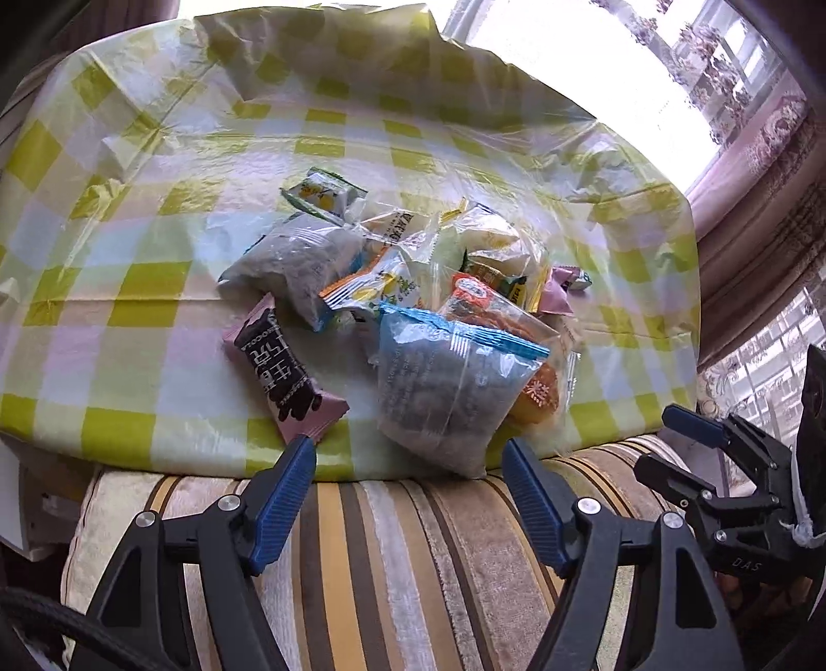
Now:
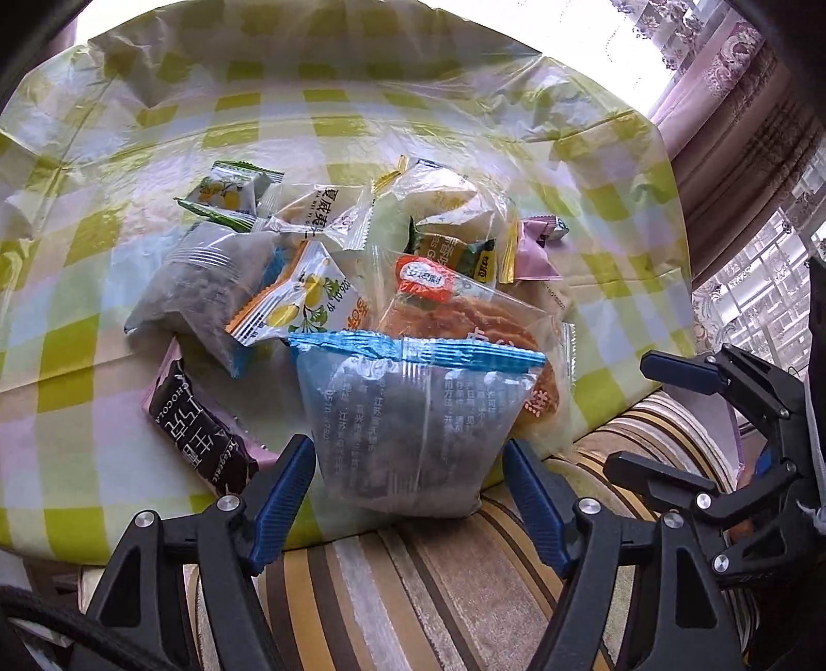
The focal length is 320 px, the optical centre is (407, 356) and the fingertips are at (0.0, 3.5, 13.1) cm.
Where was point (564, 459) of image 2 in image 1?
[561, 460]
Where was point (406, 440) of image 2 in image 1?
[446, 388]
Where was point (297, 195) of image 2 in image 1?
[379, 212]
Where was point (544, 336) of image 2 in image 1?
[554, 360]
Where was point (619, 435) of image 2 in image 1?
[613, 455]
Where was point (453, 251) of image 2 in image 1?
[494, 279]
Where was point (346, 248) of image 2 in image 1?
[414, 260]
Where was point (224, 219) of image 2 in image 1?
[321, 216]
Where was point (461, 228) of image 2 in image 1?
[502, 264]
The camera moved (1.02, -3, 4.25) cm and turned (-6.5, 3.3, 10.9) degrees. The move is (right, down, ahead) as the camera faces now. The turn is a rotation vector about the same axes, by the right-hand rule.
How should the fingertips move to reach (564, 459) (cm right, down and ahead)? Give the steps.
Same point in image 1: (561, 460)
Lens distortion: noticeable, but triangulation still works here
With the camera's turn undone = (561, 460) rotated by (6.5, -3.3, -10.9) degrees = (548, 392)
Disparity in y = 392 − 459 = -67 px
Pixels from centre = 392 − 356 = 36 px
Depth = (focal length × move down − pixels from centre × move ahead) / disparity = (320 × (-3) − 36 × 4.25) / (-67) = (-960 − 153) / (-67) = -1113 / (-67) = 16.6 cm
Right of the camera ≈ 9.3 cm
Down from the camera ≈ 6.1 cm
Offset = (right, down, depth) − fingertips = (9.3, 6.1, 16.6) − (0.0, 3.5, 13.1) = (9.3, 2.6, 3.5) cm
If I closed now, would that point be between the fingertips? no
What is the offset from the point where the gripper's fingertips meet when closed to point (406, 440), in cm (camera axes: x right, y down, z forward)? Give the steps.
Same point in image 1: (446, 388)
Lens distortion: small
With the camera's turn undone = (446, 388) rotated by (6.5, -3.3, -10.9) degrees = (429, 346)
Disparity in y = 346 − 440 = -94 px
Pixels from centre = 346 − 356 = -10 px
Depth = (focal length × move down − pixels from centre × move ahead) / disparity = (320 × (-3) − (-10) × 4.25) / (-94) = (-960 − (-42.5)) / (-94) = -917.5 / (-94) = 9.8 cm
Right of the camera = (x − centre x) × depth / focal length = (406 − 407) × 9.8 / 320 = 0.0 cm
Down from the camera = (y − centre y) × depth / focal length = (440 − 356) × 9.8 / 320 = 2.6 cm
Offset = (right, down, depth) − fingertips = (0.0, 2.6, 9.8) − (0.0, 3.5, 13.1) = (0.0, -0.9, -3.3) cm
If I closed now, would that point be between the fingertips? maybe
